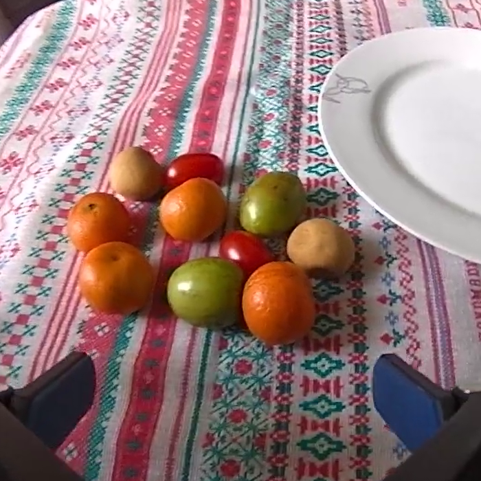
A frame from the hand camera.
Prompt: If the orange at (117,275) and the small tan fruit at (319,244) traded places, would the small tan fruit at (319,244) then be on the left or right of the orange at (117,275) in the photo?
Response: left

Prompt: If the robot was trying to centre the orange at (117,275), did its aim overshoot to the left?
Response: no

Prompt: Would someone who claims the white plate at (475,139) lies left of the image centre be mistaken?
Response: yes

